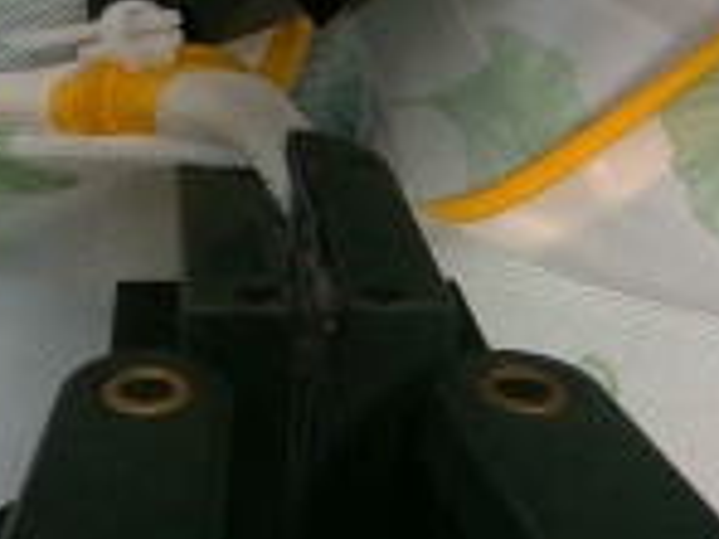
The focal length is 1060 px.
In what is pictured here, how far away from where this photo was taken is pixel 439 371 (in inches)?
3.15

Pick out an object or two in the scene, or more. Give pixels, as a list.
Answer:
- yellow cord [706, 55]
- small white knot [133, 41]

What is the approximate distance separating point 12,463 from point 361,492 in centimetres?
11.7

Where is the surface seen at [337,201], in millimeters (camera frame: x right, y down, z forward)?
(-2, -6, 92)

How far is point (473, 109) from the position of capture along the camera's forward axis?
0.210 m

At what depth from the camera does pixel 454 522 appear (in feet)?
0.254

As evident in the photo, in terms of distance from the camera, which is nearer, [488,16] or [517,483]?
[517,483]

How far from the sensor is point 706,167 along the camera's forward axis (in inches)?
8.34

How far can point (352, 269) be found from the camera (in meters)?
0.082

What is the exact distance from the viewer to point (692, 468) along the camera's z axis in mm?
194

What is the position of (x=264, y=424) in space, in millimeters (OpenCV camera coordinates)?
(-7, 12, 80)

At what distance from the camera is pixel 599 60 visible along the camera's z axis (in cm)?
21.5

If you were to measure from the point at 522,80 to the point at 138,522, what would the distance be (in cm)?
16.6

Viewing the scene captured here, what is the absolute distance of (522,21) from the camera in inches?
8.44

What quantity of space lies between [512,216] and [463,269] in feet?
0.048

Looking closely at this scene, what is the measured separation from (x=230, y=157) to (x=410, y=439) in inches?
1.27
